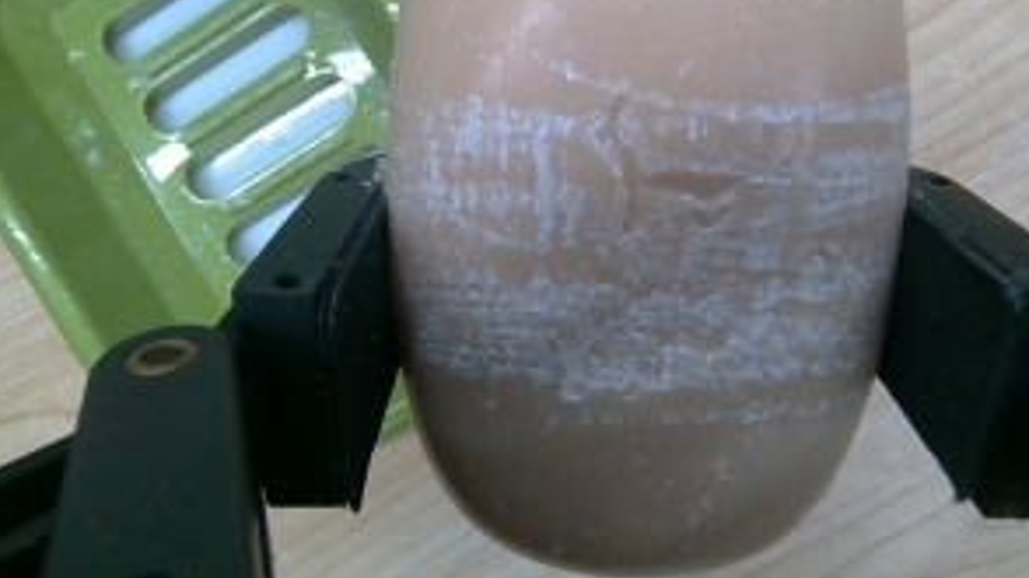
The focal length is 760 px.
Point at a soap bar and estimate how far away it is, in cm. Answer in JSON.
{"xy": [649, 113], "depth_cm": 6.7}
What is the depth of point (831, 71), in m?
0.069
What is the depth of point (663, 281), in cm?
7.1
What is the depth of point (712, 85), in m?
0.067
